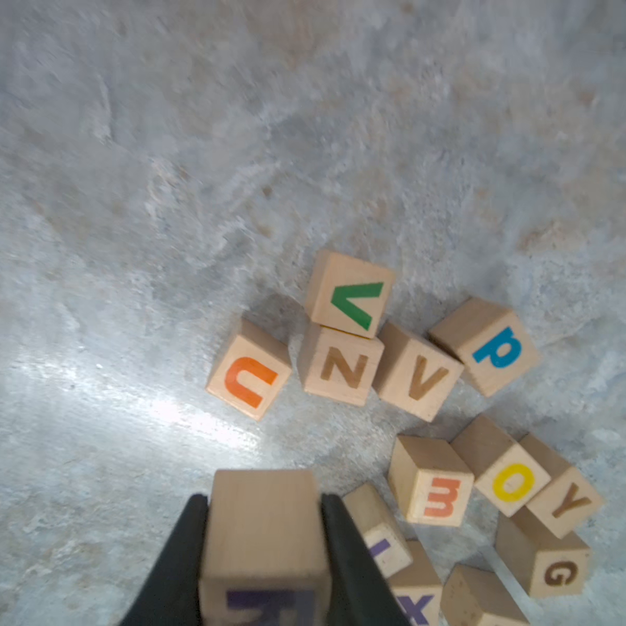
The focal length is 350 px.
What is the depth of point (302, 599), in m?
0.077
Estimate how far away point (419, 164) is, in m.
0.168
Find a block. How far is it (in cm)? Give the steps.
Location: (481, 333)
Endpoints: (463, 363), (518, 319)
Size in pixels = √((518 − 463)² + (363 − 319)²) = 70 px
Real size ≈ 3.0 cm
Depth = focal length × real size ÷ size in pixels = 350 × 3.0 ÷ 70 = 15.0 cm
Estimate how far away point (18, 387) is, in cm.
18.6
